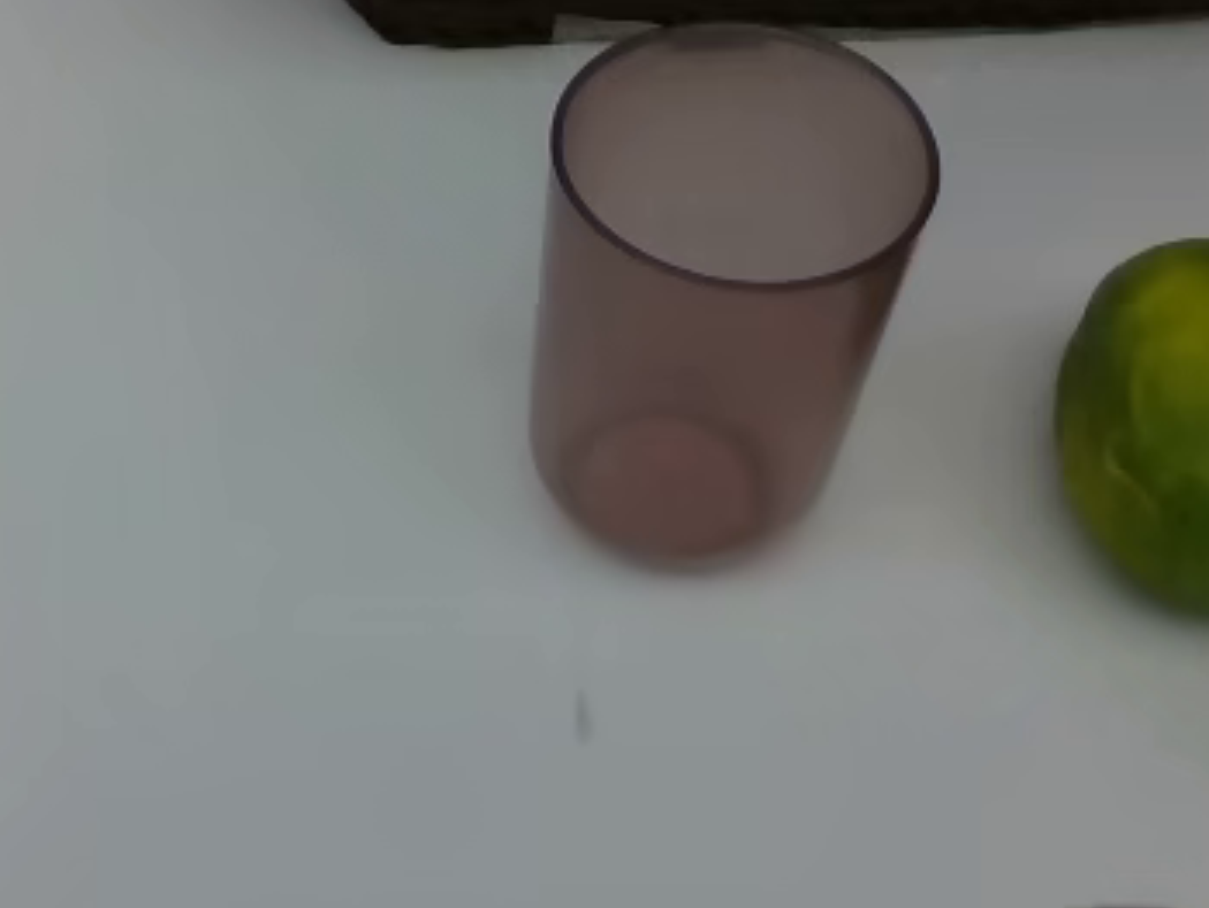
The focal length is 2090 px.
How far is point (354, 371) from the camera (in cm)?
47.1
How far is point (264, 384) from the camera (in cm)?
46.8
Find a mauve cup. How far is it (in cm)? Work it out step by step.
Location: (744, 184)
Edges: (714, 557), (755, 30)
Size in pixels = √((755 − 714)² + (557 − 30)²) = 529 px
True size ≈ 10.5 cm
Depth = focal length × true size ÷ size in pixels = 2090 × 10.5 ÷ 529 = 41.5 cm
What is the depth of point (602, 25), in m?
0.528
